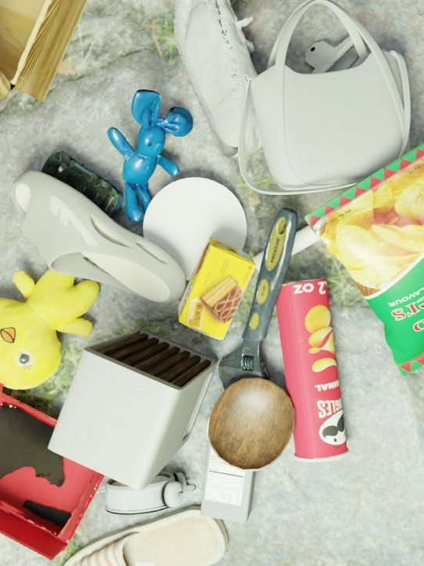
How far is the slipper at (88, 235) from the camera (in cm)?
92.8
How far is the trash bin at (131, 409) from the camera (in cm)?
86.4
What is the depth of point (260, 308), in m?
0.885
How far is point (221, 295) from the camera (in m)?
0.880
